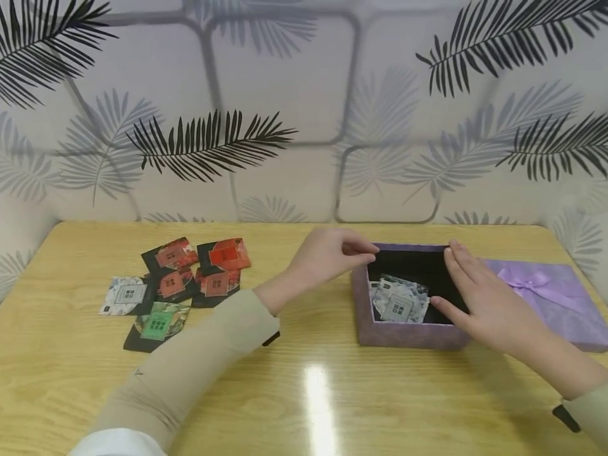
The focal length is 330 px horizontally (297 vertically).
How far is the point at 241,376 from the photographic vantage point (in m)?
0.455

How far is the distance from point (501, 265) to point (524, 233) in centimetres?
15.7

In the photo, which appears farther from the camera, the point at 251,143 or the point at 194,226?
the point at 194,226

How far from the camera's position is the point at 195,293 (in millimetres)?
545

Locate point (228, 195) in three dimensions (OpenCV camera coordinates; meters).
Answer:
(-0.145, -0.069, 0.614)

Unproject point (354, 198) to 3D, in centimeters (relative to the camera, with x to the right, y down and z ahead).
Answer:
(9.5, -6.3, 62.8)

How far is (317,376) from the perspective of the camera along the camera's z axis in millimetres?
460

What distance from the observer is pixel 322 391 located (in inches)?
17.66

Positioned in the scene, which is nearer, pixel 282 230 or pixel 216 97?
pixel 216 97

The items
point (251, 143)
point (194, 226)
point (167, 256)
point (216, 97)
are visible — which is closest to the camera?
point (216, 97)

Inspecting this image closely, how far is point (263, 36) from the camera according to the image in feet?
1.332

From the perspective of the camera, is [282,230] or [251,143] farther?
[282,230]

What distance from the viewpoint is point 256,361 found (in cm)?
47.1

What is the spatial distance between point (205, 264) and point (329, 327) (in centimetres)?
25.1

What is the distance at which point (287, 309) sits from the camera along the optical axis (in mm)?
527

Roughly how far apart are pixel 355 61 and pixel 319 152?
6.14 inches

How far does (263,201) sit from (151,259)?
0.793 feet

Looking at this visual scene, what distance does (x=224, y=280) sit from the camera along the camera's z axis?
0.561 m

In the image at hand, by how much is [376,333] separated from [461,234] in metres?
0.330

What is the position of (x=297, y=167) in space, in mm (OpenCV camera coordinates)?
(-12, -116, 568)

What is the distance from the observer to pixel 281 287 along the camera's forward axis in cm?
38.6

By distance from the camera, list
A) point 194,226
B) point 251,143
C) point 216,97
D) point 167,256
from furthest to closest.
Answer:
point 194,226
point 167,256
point 251,143
point 216,97

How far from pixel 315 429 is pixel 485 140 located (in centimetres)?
52.7
